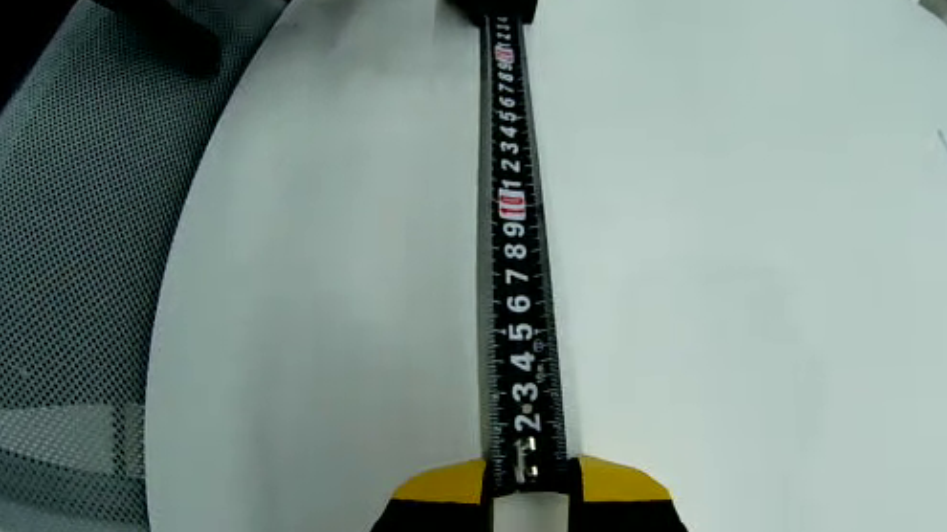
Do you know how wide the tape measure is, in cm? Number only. 2
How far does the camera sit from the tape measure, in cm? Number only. 12
